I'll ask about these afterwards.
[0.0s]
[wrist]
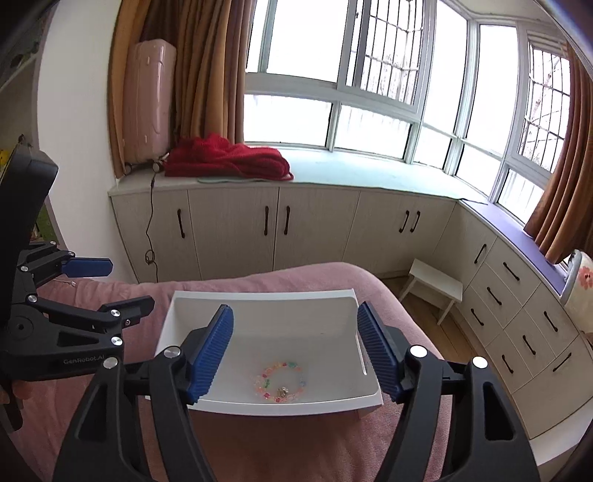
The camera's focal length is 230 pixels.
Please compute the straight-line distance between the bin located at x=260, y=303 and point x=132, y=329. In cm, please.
28.0 centimeters
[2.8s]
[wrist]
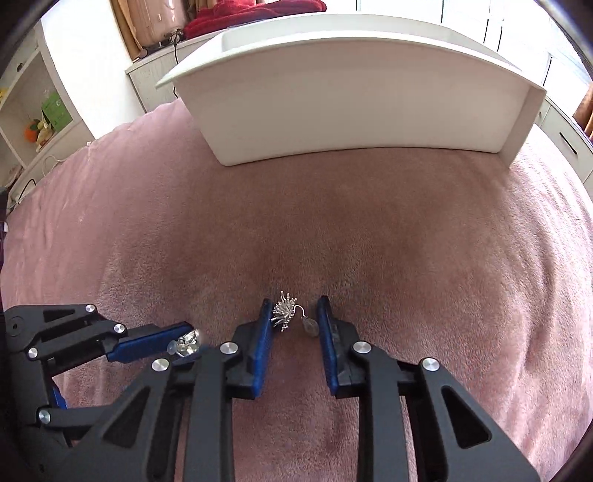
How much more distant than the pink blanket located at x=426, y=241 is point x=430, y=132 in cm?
2.1 centimeters
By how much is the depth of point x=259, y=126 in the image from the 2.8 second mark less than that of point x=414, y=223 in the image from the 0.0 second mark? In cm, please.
96.3 centimeters
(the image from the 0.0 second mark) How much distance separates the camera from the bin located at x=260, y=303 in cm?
33.0 centimeters
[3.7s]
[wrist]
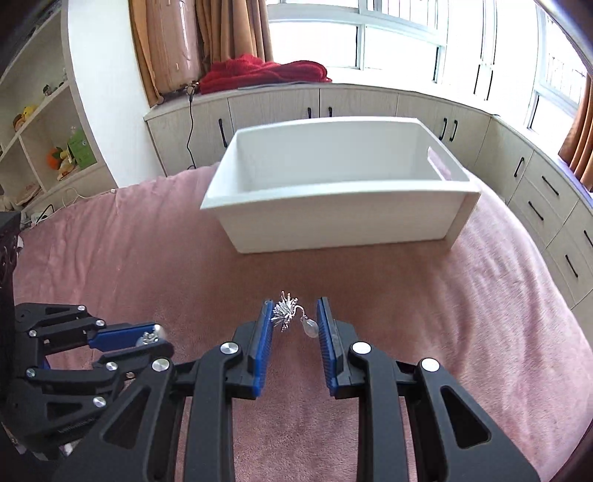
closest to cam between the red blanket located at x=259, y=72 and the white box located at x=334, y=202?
the white box
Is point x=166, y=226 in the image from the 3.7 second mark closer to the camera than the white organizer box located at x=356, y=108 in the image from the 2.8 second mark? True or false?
false
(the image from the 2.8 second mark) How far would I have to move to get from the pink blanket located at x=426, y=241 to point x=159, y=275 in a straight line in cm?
17.6 centimeters
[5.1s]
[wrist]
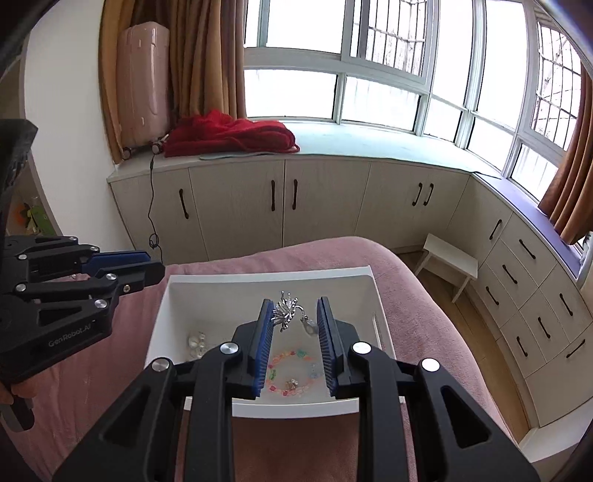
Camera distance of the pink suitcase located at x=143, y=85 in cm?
58.3 centimeters
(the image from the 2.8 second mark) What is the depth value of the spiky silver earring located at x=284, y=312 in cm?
11.6 centimeters
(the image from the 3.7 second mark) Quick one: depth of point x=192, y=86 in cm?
74.6 centimeters
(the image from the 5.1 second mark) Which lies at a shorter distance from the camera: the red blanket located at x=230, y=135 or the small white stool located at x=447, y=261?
the red blanket
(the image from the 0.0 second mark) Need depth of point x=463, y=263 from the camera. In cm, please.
105.6 centimeters
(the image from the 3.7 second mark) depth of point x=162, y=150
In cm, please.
79.0 centimeters
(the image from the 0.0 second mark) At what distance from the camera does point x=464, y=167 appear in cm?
153.4 centimeters
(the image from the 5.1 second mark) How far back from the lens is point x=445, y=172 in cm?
93.1 centimeters
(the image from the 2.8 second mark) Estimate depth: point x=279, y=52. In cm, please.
9.2 centimeters
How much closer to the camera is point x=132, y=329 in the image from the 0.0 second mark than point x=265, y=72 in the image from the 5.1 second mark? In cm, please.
68.9 centimeters
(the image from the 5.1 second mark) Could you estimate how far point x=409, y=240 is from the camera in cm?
119.9 centimeters
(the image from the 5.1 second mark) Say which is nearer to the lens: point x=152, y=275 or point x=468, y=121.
point x=152, y=275
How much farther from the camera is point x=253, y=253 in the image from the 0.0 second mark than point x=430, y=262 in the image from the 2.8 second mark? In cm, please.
88.7 centimeters
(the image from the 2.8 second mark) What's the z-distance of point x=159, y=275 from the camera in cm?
13.7 centimeters
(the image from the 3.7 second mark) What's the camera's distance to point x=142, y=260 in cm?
28.6 centimeters
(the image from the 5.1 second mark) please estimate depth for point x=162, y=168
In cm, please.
68.2 centimeters
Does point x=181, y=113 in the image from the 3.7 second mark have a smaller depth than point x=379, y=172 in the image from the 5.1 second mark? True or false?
true
